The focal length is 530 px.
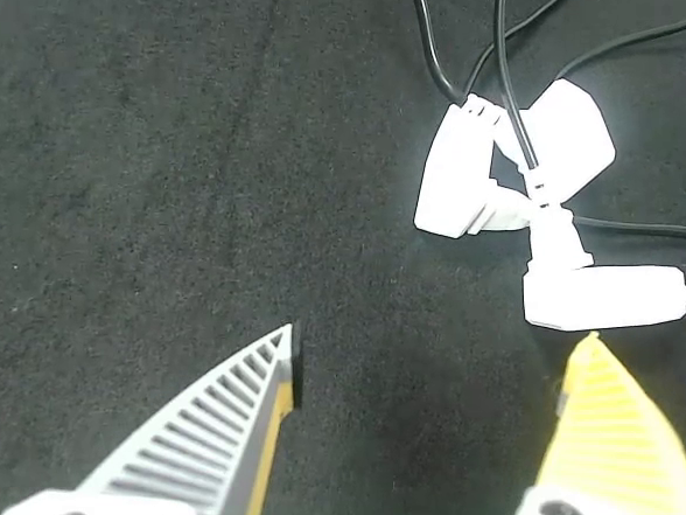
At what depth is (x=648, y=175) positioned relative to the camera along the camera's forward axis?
0.246 meters

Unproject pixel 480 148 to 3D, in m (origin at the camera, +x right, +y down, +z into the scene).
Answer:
(0.053, -0.042, 0.207)

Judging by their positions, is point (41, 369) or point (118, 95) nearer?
point (41, 369)

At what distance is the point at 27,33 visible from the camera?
0.242 meters

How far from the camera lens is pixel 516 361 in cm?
20.4

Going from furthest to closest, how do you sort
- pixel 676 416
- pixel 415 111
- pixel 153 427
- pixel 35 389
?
pixel 415 111
pixel 676 416
pixel 35 389
pixel 153 427

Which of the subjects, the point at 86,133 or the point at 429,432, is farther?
the point at 86,133

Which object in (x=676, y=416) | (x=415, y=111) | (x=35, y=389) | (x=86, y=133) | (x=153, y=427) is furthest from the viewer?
(x=415, y=111)

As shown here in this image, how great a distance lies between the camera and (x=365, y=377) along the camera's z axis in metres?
0.195

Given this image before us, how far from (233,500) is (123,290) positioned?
0.442 ft

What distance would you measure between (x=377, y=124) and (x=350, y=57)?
0.041 meters

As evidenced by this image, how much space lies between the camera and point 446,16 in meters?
0.275

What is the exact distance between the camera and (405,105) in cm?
24.8

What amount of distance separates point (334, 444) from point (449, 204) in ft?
0.322

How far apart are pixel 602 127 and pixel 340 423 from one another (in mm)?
154

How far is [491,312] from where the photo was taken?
211mm

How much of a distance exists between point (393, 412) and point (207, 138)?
13.8cm

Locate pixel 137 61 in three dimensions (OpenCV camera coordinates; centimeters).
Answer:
(-9.5, -9.0, 24.3)

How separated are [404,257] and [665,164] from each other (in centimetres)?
13.5

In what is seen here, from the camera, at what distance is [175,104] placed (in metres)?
0.235

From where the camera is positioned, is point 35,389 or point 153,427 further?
point 35,389

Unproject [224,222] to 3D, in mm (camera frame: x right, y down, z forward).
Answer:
(-48, -14, 214)

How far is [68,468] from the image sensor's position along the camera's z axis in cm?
17.2
